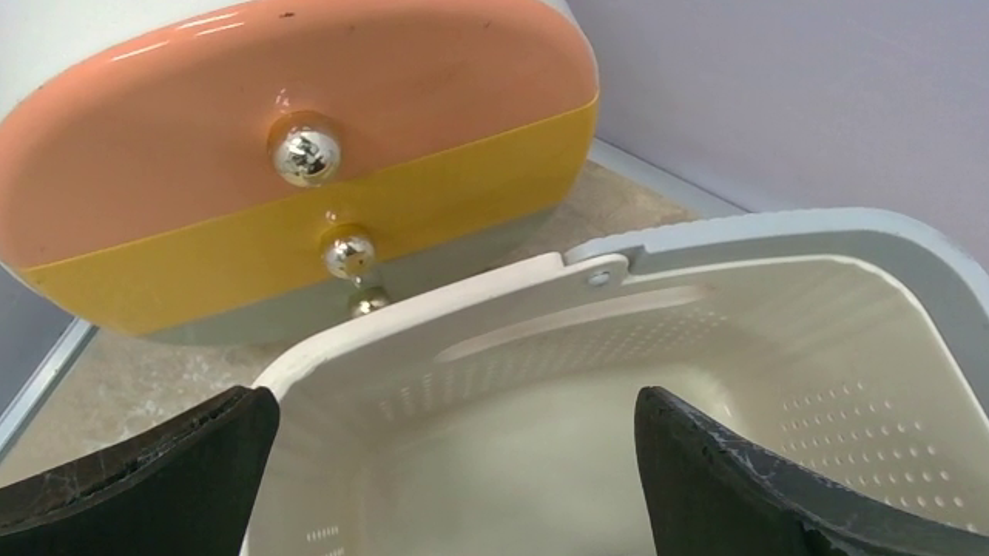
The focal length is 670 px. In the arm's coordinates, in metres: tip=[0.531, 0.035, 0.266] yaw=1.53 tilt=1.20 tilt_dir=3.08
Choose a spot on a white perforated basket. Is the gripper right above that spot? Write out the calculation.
White perforated basket: at (818, 322)
Where the gripper would land: (438, 487)
Error right in the picture ≈ 0.159 m
Error up in the picture ≈ 0.060 m
Picture right, in the arm's axes = (cos(yaw), sin(yaw)) = (cos(1.53), sin(1.53)) = (0.041, 0.999)
Picture up, in the arm's axes = (-sin(yaw), cos(yaw)) = (-0.999, 0.041)
Move = error right × picture right + error up × picture up = 0.159 × (0.041, 0.999) + 0.060 × (-0.999, 0.041) = (-0.053, 0.161) m
Goal = tip + move = (0.531, 0.035) + (-0.053, 0.161) = (0.478, 0.196) m
Distance to move = √((-0.053)² + 0.161²) = 0.169 m
Lined up (within 0.02 m)? 0.169 ≥ 0.02, so no
